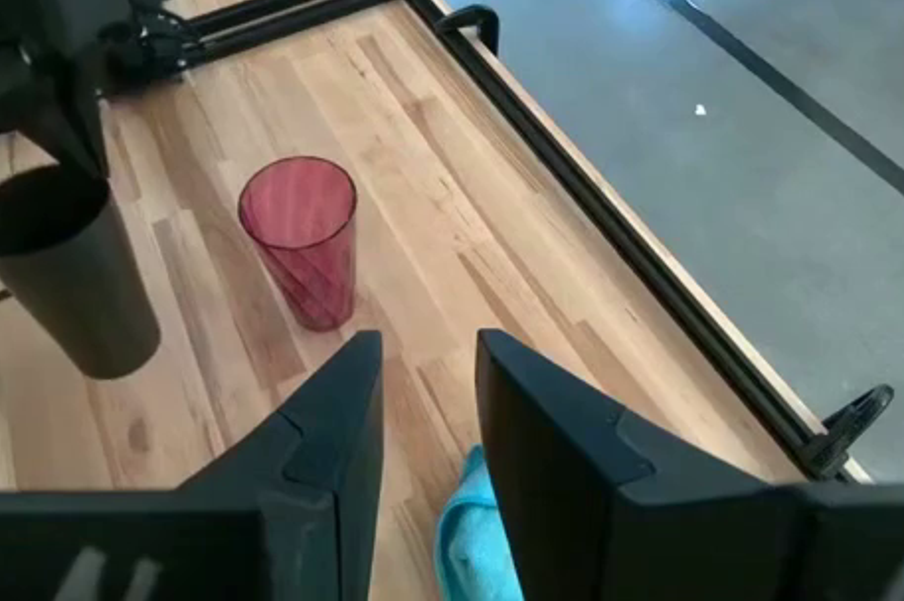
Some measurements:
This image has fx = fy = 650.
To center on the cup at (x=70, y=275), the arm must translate left.
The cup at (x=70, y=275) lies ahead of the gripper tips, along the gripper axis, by 233 millimetres.
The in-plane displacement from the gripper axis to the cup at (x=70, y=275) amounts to 182 millimetres to the left and 84 millimetres down.
